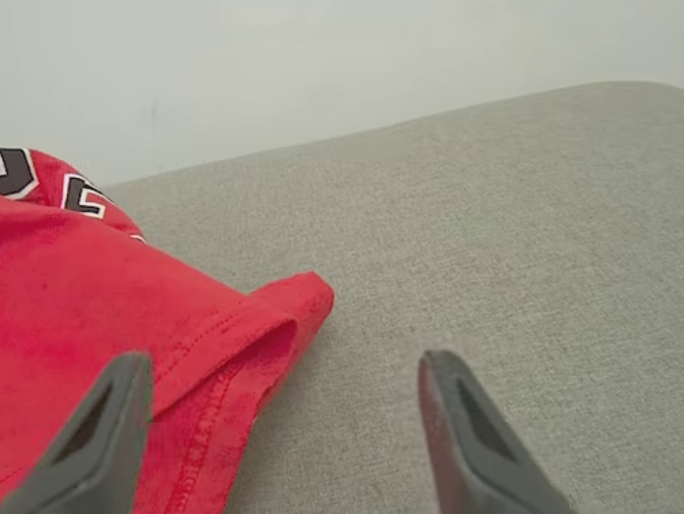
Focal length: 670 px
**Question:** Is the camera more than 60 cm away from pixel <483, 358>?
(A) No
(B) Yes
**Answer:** (A)

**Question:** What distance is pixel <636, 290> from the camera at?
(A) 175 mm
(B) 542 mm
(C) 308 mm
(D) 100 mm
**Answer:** (C)

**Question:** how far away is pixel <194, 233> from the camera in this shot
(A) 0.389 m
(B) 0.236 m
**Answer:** (A)

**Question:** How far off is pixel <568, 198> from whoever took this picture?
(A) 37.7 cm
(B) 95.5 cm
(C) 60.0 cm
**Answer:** (A)

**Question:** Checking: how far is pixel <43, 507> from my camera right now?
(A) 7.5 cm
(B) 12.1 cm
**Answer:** (A)

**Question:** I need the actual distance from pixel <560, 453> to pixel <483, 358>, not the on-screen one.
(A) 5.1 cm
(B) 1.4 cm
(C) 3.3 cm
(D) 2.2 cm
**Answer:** (A)

